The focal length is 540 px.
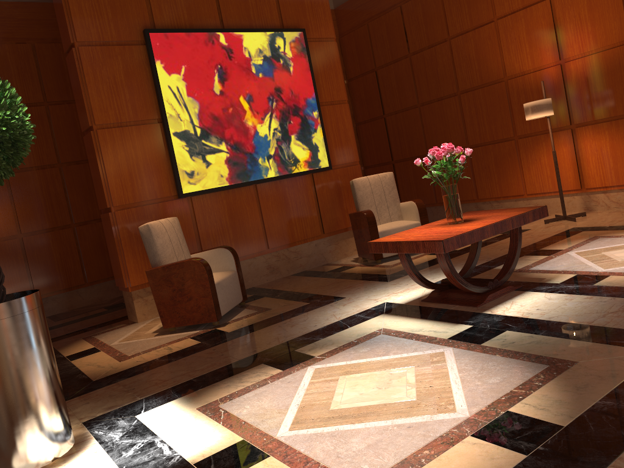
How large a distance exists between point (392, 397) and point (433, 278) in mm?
2342

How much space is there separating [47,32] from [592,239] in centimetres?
689

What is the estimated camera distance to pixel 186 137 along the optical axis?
5.62 meters

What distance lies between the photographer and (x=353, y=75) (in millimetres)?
9650

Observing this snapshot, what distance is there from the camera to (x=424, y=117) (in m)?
8.51

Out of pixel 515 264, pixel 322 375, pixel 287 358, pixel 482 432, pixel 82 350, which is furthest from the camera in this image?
pixel 82 350

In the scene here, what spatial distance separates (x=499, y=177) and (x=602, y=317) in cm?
486

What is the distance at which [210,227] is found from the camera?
5.78 meters

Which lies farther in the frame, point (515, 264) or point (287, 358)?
point (515, 264)

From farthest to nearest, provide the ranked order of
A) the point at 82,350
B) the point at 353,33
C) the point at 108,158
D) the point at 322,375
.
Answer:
the point at 353,33 → the point at 108,158 → the point at 82,350 → the point at 322,375

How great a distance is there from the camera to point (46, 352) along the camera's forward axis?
2599 millimetres

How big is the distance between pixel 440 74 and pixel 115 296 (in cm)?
565

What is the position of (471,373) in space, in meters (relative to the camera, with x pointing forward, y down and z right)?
(2.60, 0.77, 0.77)

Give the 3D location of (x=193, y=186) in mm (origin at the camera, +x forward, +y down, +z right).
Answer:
(5629, -274, -1236)

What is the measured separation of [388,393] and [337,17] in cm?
841

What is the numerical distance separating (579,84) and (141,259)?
17.7ft

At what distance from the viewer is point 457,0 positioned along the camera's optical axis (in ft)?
24.9

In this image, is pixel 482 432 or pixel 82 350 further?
pixel 82 350

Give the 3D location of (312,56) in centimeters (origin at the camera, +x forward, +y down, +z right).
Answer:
(668, -193, 1)

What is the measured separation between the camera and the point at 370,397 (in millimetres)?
2545

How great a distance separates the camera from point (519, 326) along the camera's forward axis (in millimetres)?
3100

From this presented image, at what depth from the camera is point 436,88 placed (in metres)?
8.20

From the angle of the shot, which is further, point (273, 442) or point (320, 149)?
point (320, 149)
